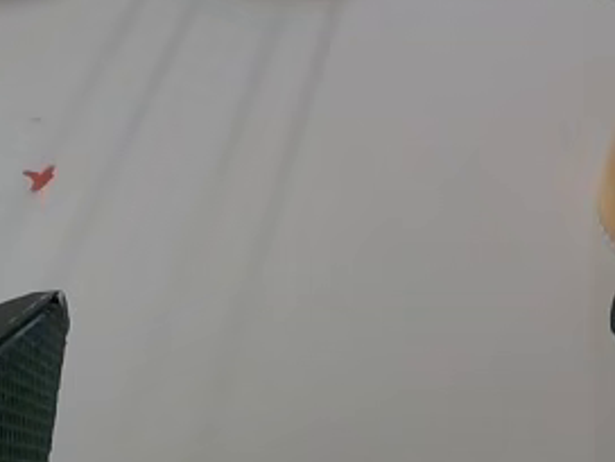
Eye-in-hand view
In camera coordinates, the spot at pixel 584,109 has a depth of 0.374 m.
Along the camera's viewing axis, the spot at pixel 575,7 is 0.408 m out.
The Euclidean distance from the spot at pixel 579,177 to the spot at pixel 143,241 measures 0.169 m.
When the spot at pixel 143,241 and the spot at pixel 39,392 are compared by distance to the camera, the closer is the spot at pixel 39,392.
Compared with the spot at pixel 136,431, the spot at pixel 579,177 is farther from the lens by 0.067 m.
